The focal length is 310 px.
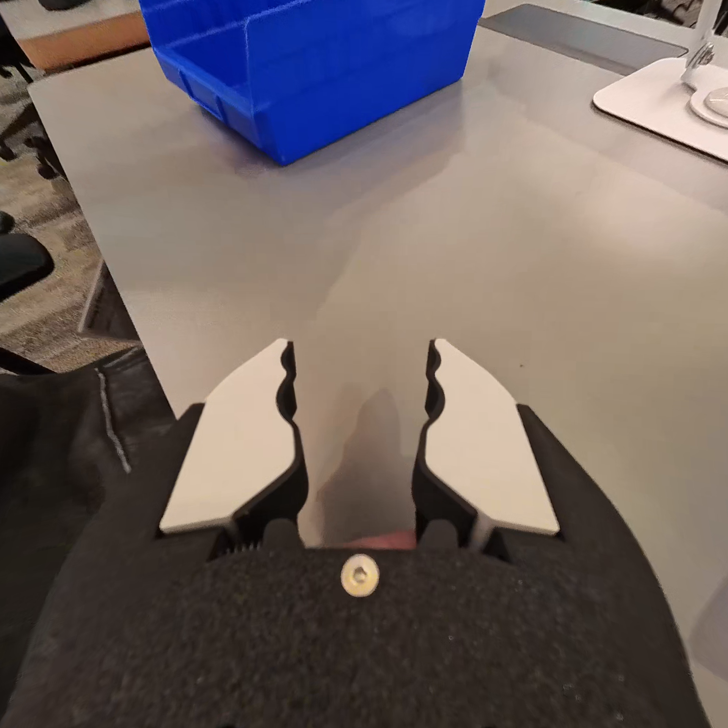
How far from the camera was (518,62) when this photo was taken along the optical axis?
0.387 m

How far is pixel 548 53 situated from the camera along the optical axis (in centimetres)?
39.4

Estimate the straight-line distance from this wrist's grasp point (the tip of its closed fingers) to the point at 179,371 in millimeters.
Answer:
131

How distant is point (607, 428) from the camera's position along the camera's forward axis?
0.169m

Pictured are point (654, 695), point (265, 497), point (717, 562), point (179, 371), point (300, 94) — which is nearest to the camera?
point (654, 695)

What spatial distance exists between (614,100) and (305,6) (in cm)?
32.7

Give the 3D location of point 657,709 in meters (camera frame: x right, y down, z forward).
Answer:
(0.038, 0.045, 0.040)

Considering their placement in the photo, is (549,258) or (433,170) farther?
(433,170)

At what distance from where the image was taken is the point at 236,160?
0.310 m

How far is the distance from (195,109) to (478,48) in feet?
1.239

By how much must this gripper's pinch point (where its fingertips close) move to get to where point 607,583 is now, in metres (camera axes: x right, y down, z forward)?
(0.042, 0.047, -0.092)

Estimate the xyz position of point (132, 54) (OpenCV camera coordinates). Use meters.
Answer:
(-0.345, -0.462, 0.456)

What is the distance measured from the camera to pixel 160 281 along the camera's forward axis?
0.772ft

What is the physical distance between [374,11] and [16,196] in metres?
2.277

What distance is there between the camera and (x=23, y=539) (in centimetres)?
16.6

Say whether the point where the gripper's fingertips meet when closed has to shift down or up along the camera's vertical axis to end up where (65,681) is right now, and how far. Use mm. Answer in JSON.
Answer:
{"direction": "down", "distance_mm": 53}

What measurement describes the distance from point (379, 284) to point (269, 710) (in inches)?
8.45

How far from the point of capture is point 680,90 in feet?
1.076

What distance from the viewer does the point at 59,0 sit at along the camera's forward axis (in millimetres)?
461

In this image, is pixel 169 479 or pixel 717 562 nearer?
pixel 169 479

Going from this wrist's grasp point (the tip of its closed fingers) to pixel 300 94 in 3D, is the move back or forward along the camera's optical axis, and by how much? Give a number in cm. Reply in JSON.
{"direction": "forward", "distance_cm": 11.6}

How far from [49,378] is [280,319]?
0.740ft

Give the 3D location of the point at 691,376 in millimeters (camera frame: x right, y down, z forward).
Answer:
(193, 8, 181)

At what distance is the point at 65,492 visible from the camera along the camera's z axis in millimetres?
196

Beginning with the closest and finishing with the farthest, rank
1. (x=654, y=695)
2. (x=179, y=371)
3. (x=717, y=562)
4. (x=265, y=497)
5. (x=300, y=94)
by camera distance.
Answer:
(x=654, y=695) → (x=265, y=497) → (x=717, y=562) → (x=179, y=371) → (x=300, y=94)

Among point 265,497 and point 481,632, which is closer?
point 481,632

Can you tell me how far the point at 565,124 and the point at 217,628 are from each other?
45.5cm
